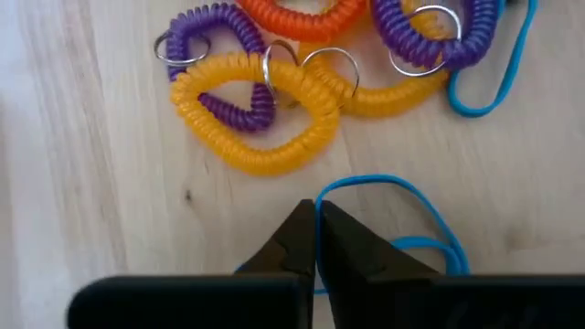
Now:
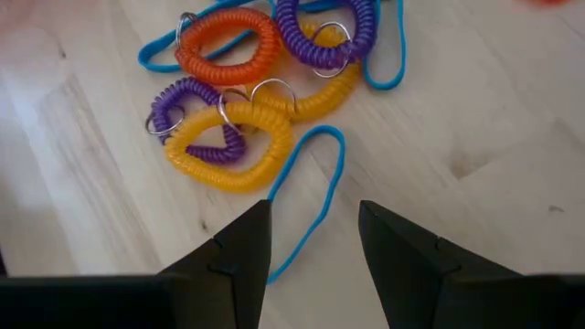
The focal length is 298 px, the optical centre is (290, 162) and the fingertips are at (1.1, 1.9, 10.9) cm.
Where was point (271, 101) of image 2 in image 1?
[327, 77]
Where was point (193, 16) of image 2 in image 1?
out of view
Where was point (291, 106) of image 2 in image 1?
[349, 92]
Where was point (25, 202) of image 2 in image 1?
out of view
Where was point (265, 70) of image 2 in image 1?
[335, 35]
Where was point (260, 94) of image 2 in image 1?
[316, 62]
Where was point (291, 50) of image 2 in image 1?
[378, 23]
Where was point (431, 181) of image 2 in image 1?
[479, 242]
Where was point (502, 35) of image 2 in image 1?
out of view
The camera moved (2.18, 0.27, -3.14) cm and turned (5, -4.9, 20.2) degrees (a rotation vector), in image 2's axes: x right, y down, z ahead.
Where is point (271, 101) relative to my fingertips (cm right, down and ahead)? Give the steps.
In image 1: (327, 77)
Lens distortion: small
Corrected for the turn = (327, 77) rotated by (-5, 4.9, -20.2) degrees = (325, 92)
Disparity in x = 325 - 271 = 54 px
Pixels from centre = 325 - 290 = 35 px
Depth = (focal length * move right - pixels from centre * move ahead) / disparity = (298 * 2.18 - 35 * (-3.14)) / 54 = (649.64 - (-109.9)) / 54 = 759.54 / 54 = 14.1 cm
Right of the camera = (x - centre x) * depth / focal length = (271 - 290) * 14.1 / 298 = -0.9 cm
Down from the camera = (y - centre y) * depth / focal length = (101 - 162) * 14.1 / 298 = -2.9 cm
Offset = (right, down, depth) - fingertips = (-0.9, -2.9, 14.1) - (1.1, 1.9, 10.9) = (-2.0, -4.8, 3.2) cm
Between the fingers? no
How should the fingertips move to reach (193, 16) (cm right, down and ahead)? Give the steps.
In image 1: out of view, so can't triangulate
Estimated depth ≈ 15.4 cm
Right of the camera = (x - centre x) * depth / focal length = (193 - 290) * 15.4 / 298 = -5.0 cm
Down from the camera = (y - centre y) * depth / focal length = (16 - 162) * 15.4 / 298 = -7.5 cm
Offset = (right, down, depth) - fingertips = (-5.0, -7.5, 15.4) - (1.1, 1.9, 10.9) = (-6.1, -9.4, 4.5) cm
Between the fingers? no
